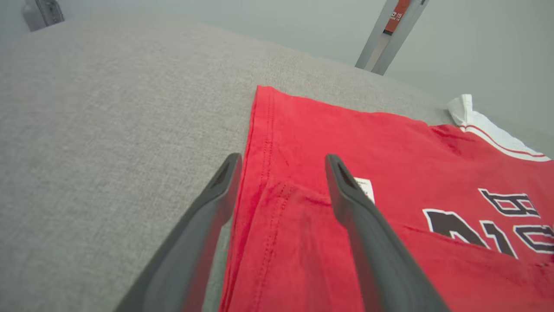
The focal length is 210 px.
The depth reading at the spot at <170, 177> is 144 millimetres.
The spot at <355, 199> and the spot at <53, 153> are 193 millimetres apart.
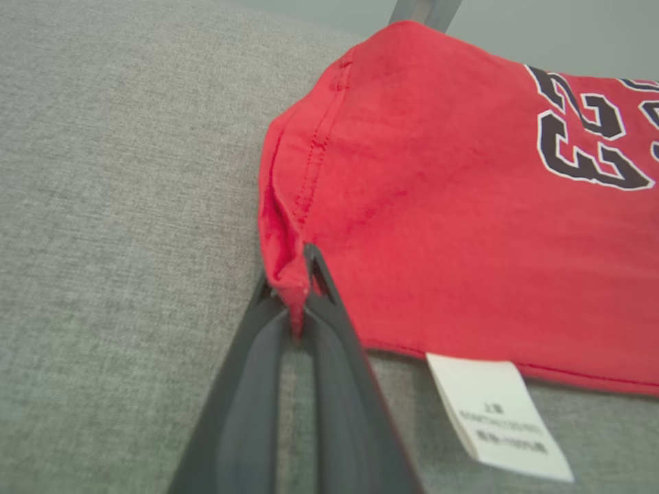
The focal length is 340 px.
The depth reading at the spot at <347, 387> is 65 millimetres.
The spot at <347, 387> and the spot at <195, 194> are 86 millimetres apart.
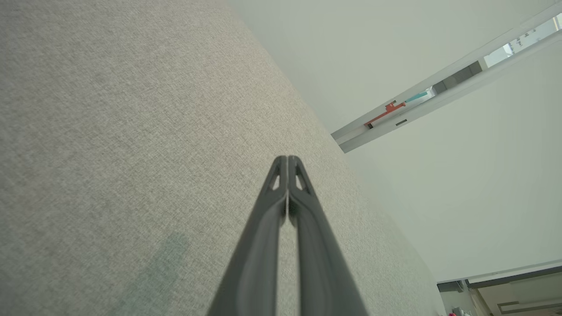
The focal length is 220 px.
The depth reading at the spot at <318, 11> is 605 millimetres.
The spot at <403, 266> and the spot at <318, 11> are 668 millimetres apart.
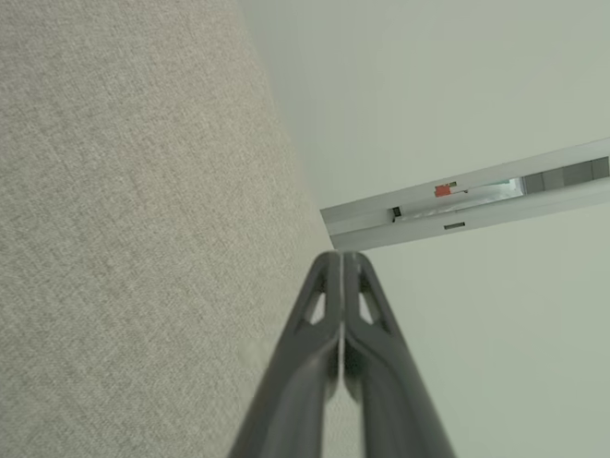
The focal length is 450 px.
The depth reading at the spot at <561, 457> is 978 millimetres.
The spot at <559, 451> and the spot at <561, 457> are 24 millimetres apart.
